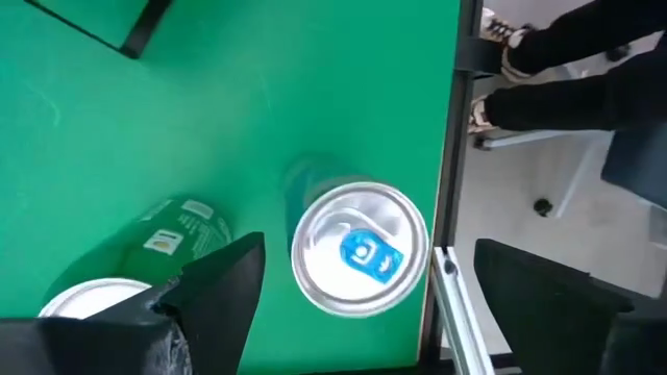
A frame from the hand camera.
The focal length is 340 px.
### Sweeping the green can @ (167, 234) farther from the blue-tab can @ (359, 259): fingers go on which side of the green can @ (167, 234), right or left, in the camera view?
Right

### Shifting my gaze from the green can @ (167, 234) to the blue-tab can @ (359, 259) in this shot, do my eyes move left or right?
Right

